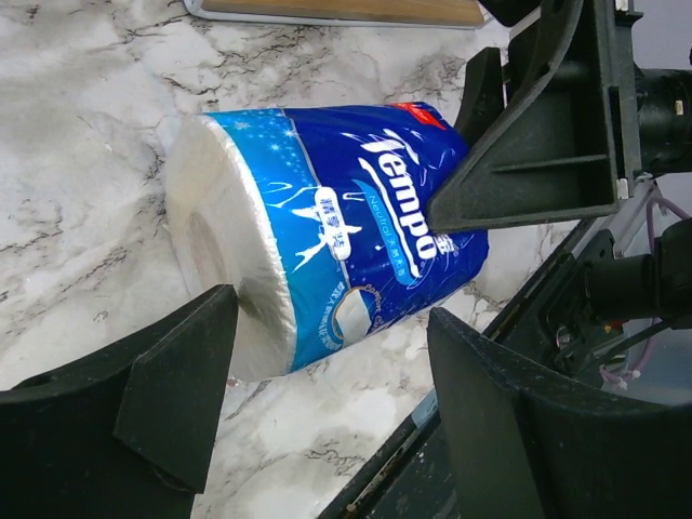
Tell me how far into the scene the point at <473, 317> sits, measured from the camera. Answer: Roughly 33.7 centimetres from the viewpoint.
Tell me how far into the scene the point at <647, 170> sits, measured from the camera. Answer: Roughly 22.3 centimetres from the viewpoint.
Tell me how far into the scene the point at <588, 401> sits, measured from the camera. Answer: Roughly 6.7 centimetres from the viewpoint.
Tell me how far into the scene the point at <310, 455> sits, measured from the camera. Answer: Roughly 23.4 centimetres from the viewpoint.
